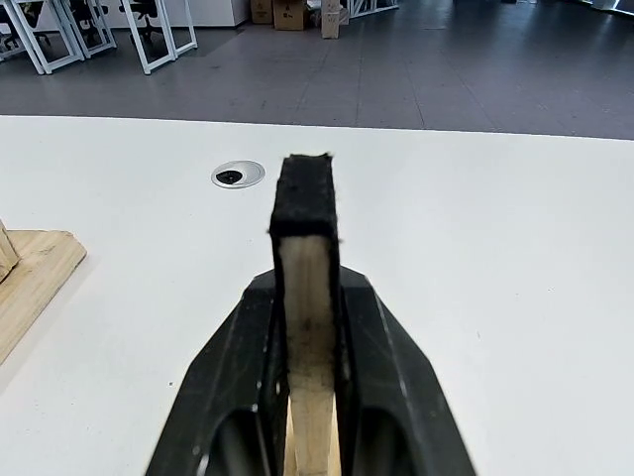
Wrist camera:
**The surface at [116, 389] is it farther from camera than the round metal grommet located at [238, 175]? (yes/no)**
No

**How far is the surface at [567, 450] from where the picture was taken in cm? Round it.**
14

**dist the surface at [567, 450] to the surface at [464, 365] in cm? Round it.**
5

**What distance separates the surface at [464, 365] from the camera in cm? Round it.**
17

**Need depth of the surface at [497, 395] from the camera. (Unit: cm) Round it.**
16

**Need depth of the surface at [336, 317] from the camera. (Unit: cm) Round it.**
7

